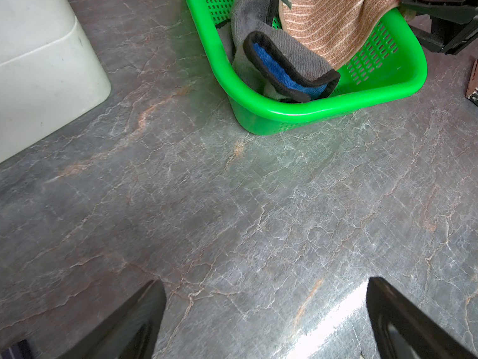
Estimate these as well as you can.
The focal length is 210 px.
- Tapping the green basket at (384, 74) on its right edge sends it which way, toward the centre or away from the centre of the image?
- toward the centre
- Suppose the picture is rotated 270 degrees clockwise. Is the green basket at (384, 74) then in the bottom or top half?
- top
